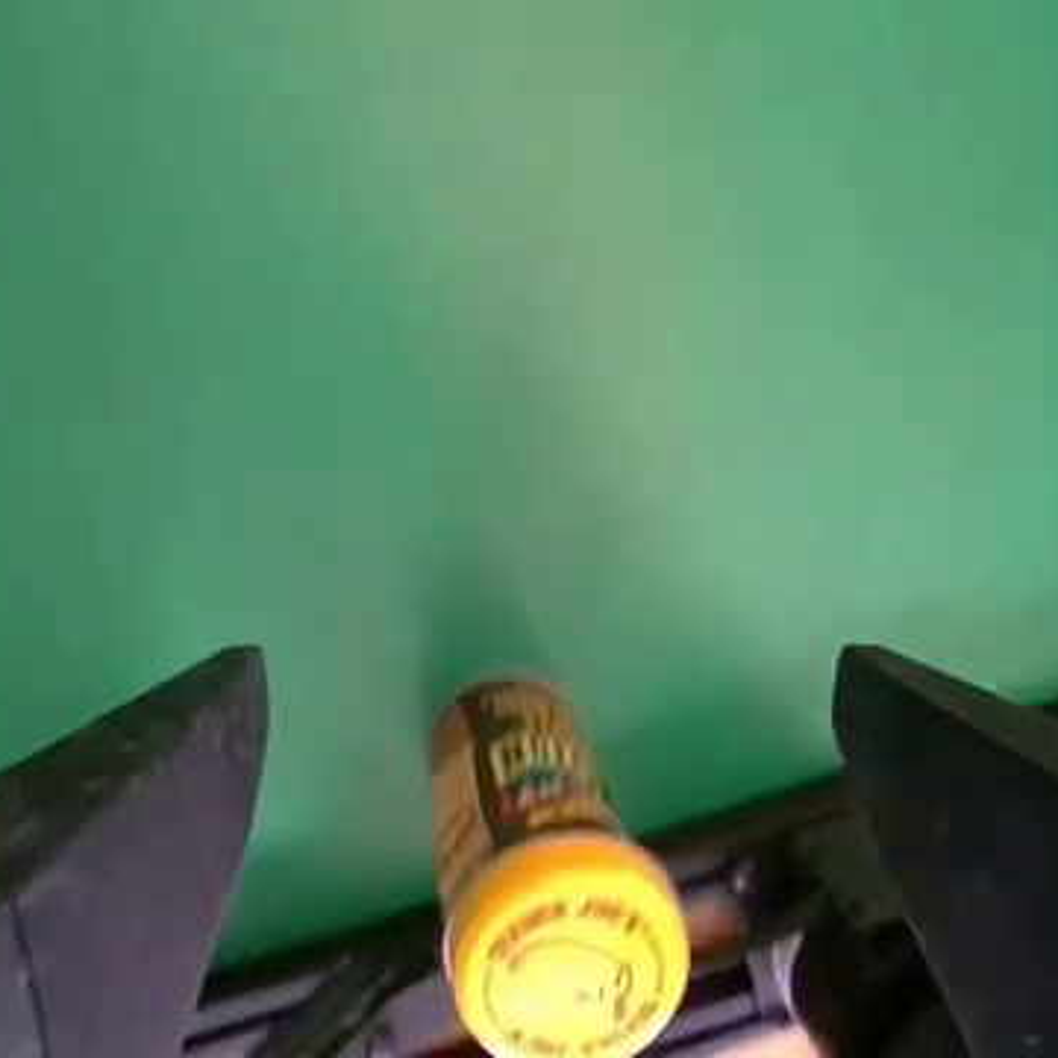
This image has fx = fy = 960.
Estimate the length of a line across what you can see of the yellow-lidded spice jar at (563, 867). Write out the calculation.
Actual size ≈ 4.9 cm
Opposite edges: (440, 879), (654, 859)
Apparent size = √((654 − 440)² + (879 − 859)²) = 215 px
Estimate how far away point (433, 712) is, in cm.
30.1
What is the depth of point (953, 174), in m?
0.276
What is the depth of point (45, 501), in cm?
28.2
